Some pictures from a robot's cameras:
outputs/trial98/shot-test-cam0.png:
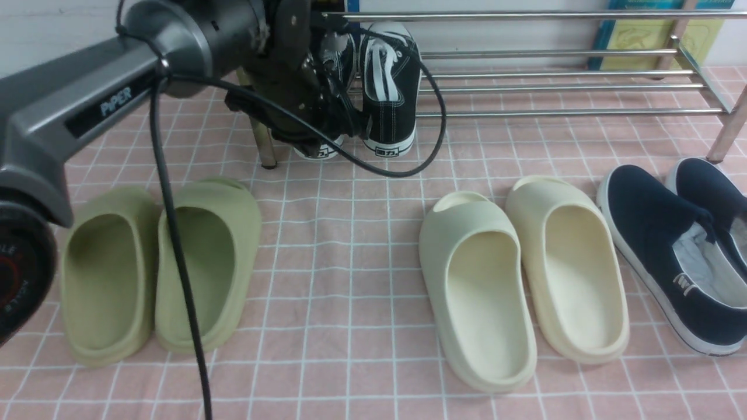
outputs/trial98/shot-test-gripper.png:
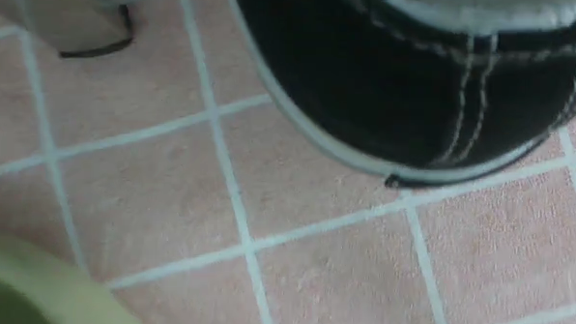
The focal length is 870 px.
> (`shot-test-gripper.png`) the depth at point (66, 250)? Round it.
Estimated at 25 cm.
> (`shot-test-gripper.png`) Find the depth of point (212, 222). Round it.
The camera is 25 cm from point (212, 222).
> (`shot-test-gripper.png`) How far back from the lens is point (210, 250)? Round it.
Roughly 25 cm.
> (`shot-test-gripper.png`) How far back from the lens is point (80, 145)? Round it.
Estimated at 26 cm.
